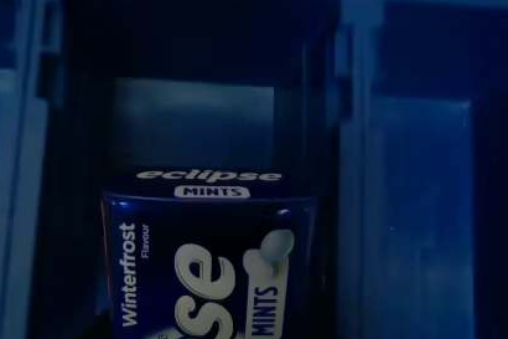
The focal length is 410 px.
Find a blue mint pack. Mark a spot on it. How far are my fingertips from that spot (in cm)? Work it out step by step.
Where the fingertips would meet: at (210, 310), depth ≈ 9.9 cm
Blue mint pack: at (207, 229), depth ≈ 6.7 cm
Forward = object depth - fingertip depth = 6.7 - 9.9 = -3.2 cm
Right of the fingertips ≈ -0.1 cm
Down from the fingertips ≈ -2.3 cm
Total distance = sqrt(forward^2 + right^2 + down^2) = sqrt((-3.2)^2 + (-0.1)^2 + (-2.3)^2) = 3.9 cm
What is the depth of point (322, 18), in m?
0.14
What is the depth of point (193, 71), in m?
0.19
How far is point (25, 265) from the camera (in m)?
0.11
